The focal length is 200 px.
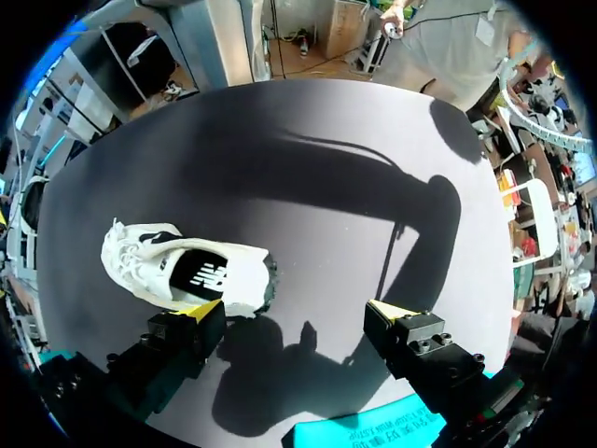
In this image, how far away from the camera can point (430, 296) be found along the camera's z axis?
254 millimetres

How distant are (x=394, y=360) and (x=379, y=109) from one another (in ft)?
1.370

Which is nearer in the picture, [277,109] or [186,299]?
[186,299]

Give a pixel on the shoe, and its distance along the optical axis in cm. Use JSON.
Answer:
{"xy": [182, 273], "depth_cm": 20.8}

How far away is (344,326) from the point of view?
0.244m

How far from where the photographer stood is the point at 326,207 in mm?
277

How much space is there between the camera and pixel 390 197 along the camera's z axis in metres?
0.285

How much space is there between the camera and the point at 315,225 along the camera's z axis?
0.890ft

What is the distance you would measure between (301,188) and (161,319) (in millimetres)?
249

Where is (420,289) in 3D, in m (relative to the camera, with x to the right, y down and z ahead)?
(0.194, 0.096, 0.256)

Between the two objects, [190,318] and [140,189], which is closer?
[190,318]

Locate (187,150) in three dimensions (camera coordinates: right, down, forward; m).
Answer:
(-0.191, -0.137, 0.290)

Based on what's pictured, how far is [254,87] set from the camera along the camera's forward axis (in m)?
0.325

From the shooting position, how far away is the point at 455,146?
0.323 metres

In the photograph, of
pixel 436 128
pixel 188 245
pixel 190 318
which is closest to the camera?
pixel 190 318

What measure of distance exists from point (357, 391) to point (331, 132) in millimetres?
429

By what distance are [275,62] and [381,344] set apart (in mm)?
2035

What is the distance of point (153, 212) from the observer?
0.267 meters
